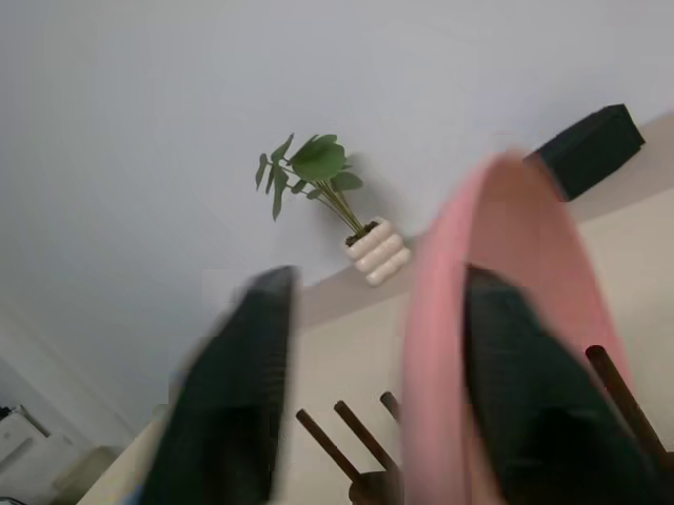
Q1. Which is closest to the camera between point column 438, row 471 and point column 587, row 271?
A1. point column 438, row 471

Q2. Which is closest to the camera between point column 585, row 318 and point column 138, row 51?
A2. point column 585, row 318

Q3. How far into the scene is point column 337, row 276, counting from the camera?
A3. 0.831 m

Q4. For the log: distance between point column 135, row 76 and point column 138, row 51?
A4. 0.048 m

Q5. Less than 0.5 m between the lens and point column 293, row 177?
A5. no

